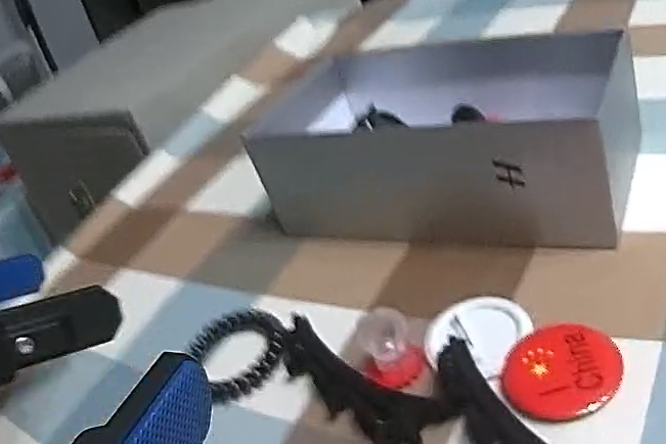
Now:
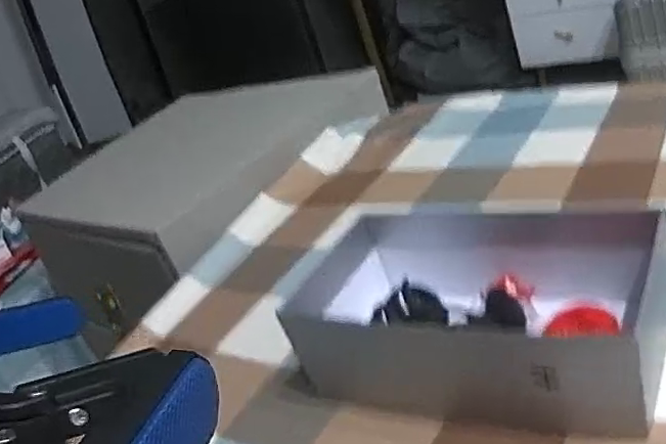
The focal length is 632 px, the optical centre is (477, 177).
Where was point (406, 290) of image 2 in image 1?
[373, 115]
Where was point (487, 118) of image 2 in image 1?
[458, 3]
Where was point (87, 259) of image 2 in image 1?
[62, 157]
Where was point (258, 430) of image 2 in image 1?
[224, 270]
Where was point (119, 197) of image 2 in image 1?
[91, 92]
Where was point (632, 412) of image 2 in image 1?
[600, 212]
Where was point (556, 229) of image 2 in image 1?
[521, 57]
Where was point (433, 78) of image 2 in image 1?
hidden
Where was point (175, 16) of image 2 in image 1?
out of view
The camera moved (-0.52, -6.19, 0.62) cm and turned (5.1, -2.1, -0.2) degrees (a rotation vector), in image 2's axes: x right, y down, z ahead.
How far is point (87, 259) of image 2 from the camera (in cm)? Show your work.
Same point in image 1: (62, 157)
Lens distortion: too large to triangulate
Depth: about 60.8 cm
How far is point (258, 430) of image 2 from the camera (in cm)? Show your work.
Same point in image 1: (224, 270)
Lens distortion: too large to triangulate
Depth: about 31.9 cm
